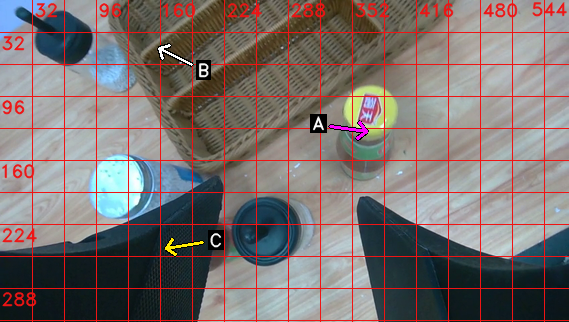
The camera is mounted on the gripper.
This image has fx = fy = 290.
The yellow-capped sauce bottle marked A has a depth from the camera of 17.5 cm.
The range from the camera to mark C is 8.5 cm.
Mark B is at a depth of 38.3 cm.
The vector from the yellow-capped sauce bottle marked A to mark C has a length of 13.0 cm.
